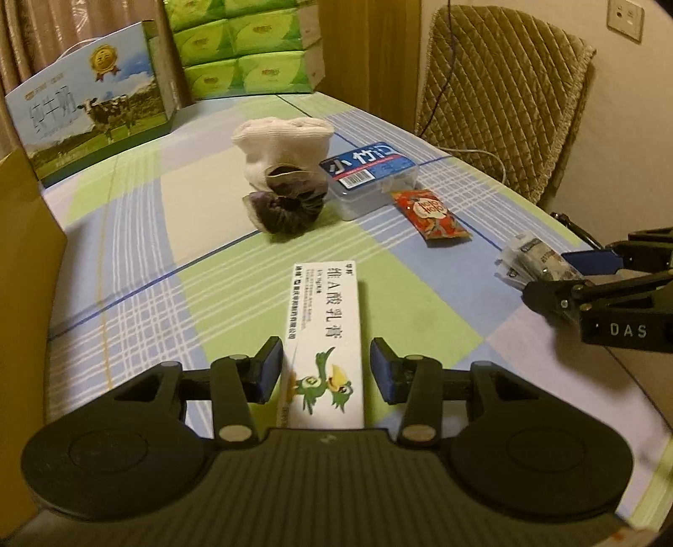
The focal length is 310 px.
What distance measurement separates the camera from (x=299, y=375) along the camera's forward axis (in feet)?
0.450

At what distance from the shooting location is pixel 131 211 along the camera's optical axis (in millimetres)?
293

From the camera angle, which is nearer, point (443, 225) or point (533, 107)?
point (443, 225)

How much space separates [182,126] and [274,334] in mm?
431

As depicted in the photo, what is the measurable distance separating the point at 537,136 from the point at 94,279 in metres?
0.788

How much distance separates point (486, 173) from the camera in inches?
27.28

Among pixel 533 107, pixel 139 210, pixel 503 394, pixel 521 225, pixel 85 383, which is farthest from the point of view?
pixel 533 107

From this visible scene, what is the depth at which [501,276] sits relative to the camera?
0.206 meters

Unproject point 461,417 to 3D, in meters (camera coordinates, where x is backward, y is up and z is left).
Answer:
(-0.144, -0.080, -0.072)

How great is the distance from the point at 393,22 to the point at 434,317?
2.729ft

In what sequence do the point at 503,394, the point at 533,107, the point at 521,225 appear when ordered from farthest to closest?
the point at 533,107 → the point at 521,225 → the point at 503,394

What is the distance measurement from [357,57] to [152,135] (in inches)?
21.00

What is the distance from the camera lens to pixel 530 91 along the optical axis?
0.494 metres

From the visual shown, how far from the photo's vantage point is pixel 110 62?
0.306m

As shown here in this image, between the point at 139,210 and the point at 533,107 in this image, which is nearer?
the point at 139,210

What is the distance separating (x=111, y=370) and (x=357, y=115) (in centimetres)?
41.9

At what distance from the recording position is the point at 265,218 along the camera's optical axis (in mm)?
227

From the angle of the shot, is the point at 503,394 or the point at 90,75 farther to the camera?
the point at 90,75

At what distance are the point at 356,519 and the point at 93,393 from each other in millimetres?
210

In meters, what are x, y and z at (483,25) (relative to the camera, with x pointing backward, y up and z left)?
(-0.497, 0.560, -0.359)

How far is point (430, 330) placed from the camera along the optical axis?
18.3 centimetres

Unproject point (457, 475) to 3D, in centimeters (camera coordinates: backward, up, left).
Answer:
(-4.6, -3.9, -2.4)

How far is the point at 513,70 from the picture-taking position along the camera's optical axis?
1.646 ft
